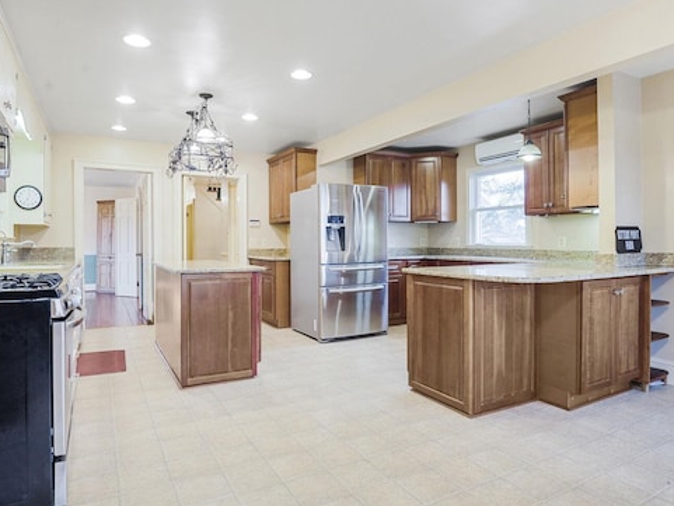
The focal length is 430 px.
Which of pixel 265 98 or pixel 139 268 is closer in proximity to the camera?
pixel 265 98

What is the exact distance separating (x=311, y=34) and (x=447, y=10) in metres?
0.85

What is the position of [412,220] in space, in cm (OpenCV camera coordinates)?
(102, -44, 594)

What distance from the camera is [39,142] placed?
13.8 feet

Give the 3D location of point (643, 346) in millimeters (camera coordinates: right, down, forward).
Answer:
(2198, 669, 3260)

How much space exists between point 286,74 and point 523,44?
1735 mm

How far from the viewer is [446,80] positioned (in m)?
3.57

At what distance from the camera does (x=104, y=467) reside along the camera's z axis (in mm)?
2091

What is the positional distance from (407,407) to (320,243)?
223 cm

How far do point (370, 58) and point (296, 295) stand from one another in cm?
296

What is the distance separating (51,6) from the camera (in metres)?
2.32

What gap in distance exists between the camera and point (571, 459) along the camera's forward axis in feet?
7.36

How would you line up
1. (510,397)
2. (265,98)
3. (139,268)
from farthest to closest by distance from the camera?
(139,268) → (265,98) → (510,397)

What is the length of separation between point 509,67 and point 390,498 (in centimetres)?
287

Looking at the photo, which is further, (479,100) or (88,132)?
(88,132)

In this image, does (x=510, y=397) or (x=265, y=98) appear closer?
(x=510, y=397)

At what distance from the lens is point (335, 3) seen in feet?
7.89

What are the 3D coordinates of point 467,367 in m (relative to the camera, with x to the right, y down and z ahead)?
(0.79, 0.70, 2.72)

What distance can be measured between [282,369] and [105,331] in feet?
9.09

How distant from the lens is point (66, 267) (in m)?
3.83

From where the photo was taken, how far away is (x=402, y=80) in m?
3.58

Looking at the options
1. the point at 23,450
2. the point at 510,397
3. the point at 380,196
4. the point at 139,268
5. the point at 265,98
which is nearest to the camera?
the point at 23,450

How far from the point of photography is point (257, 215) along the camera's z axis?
6143mm
